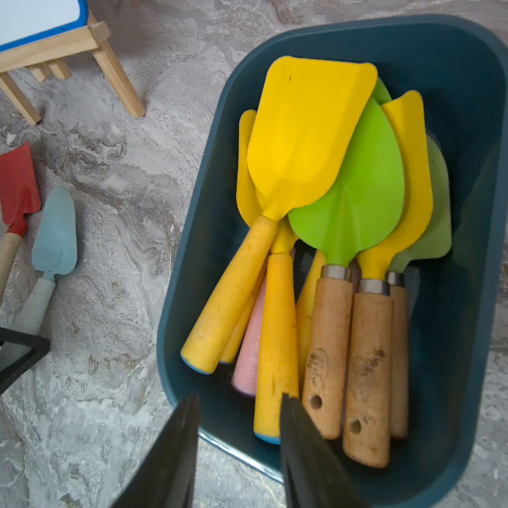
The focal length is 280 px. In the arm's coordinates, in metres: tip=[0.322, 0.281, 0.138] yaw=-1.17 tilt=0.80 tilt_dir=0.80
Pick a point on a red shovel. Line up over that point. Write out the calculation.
Red shovel: at (17, 188)
Where the gripper would land: (289, 380)
Gap right in the picture ≈ -0.347 m
Gap up in the picture ≈ 0.184 m
Picture right, in the arm's axes = (cos(yaw), sin(yaw)) = (cos(-1.17), sin(-1.17)) = (0.390, -0.921)
Picture up, in the arm's axes = (-sin(yaw), cos(yaw)) = (0.921, 0.390)
Move = gap right · picture right + gap up · picture up = -0.347 · (0.390, -0.921) + 0.184 · (0.921, 0.390) = (0.034, 0.391) m
New position = tip + move = (0.322, 0.281) + (0.034, 0.391) = (0.356, 0.672) m
Length of the move = √(0.034² + 0.391²) = 0.392 m
Lined up already (within 0.02 m)? 0.392 ≥ 0.02, so no
